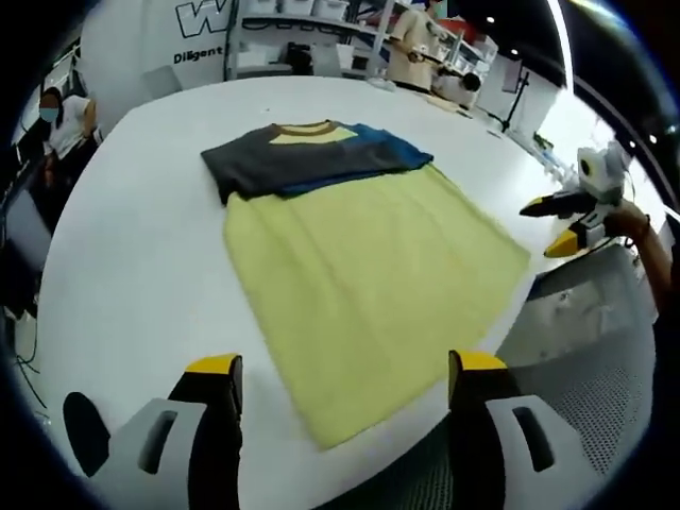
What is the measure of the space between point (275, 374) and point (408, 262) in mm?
155

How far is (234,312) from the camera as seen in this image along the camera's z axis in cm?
15.1

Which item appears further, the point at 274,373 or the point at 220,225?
the point at 220,225

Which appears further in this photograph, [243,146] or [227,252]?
[243,146]

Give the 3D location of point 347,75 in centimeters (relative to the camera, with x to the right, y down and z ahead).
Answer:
(2.7, -197.2, 190.9)

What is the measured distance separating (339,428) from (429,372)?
8.2 centimetres

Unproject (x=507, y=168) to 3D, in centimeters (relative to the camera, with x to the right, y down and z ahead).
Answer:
(53.7, -28.8, 56.6)

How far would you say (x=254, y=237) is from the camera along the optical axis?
0.641ft

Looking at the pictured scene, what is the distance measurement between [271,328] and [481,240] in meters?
0.278

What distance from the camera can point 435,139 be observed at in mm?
496

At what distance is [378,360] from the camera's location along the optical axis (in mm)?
152

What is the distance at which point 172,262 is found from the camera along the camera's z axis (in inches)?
6.29

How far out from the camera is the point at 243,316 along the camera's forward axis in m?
0.151

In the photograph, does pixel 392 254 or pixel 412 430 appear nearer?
pixel 412 430

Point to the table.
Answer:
(137, 255)

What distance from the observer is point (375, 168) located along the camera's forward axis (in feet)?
0.988

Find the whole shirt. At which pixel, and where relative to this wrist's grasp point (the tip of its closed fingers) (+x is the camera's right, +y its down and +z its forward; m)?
(362, 265), offset (0.018, -0.042, 0.078)

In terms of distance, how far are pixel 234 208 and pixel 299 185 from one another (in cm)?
7.9

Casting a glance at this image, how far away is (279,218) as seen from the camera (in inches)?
8.49
